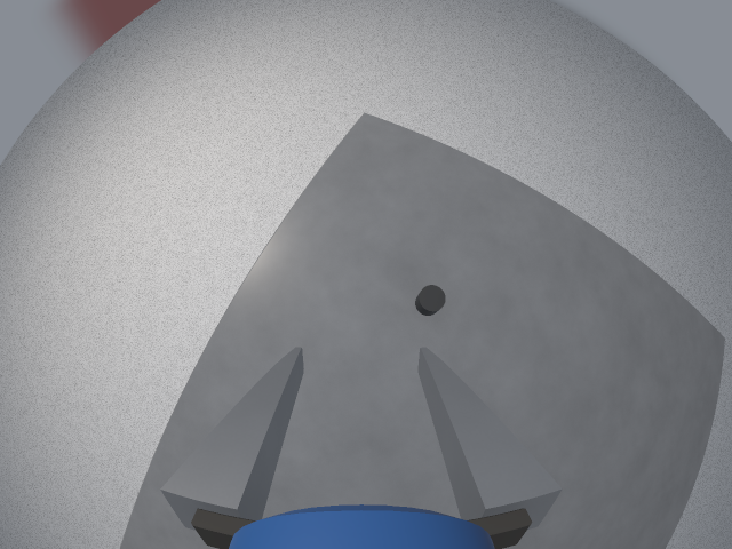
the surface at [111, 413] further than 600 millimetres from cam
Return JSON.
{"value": true}

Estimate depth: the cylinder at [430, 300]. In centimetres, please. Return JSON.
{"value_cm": 26.7}

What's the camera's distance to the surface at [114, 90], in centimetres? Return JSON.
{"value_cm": 158.8}

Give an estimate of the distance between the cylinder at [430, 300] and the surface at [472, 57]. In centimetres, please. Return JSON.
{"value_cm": 205.8}

